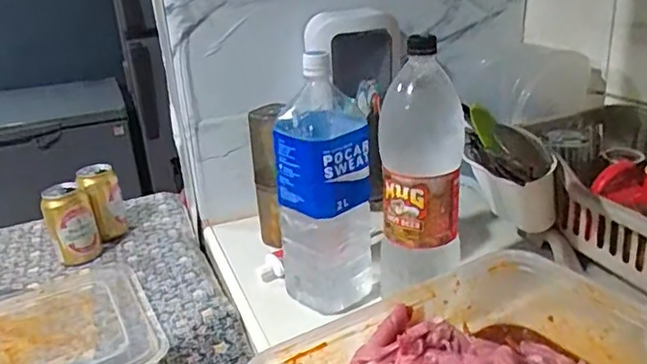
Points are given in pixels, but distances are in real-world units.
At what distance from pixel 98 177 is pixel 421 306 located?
56.7 centimetres

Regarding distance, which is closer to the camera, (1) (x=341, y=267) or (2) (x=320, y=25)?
(1) (x=341, y=267)

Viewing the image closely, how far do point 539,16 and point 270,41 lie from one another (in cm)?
48.1

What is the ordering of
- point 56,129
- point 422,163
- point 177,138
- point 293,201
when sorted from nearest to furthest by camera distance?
point 422,163 → point 293,201 → point 177,138 → point 56,129

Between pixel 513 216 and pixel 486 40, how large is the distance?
39.0cm

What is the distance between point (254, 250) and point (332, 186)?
0.268 m

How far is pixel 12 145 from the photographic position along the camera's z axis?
2.029 metres

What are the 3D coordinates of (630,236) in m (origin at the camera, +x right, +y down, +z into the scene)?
(0.347, 0.061, 0.658)

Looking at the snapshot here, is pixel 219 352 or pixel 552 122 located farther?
pixel 552 122

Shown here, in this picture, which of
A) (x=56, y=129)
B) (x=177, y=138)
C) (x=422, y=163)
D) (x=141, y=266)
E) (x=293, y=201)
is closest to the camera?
(x=422, y=163)

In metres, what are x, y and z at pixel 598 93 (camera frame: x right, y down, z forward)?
(0.434, -0.140, 0.918)

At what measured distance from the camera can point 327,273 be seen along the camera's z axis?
2.352 feet

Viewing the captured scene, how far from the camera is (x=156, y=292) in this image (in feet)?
2.552

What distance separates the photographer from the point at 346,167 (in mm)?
650

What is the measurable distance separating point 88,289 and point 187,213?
0.294 meters

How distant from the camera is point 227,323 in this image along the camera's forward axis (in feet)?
2.346

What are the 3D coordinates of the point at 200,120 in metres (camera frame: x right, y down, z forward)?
(-0.191, -0.095, 0.900)

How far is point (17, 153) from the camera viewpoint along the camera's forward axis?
205.0cm

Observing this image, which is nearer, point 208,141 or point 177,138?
point 208,141

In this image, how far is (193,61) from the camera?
2.957 ft

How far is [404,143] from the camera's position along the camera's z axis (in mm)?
604

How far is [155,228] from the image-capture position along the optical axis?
96.4 centimetres

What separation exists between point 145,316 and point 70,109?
1.543 meters
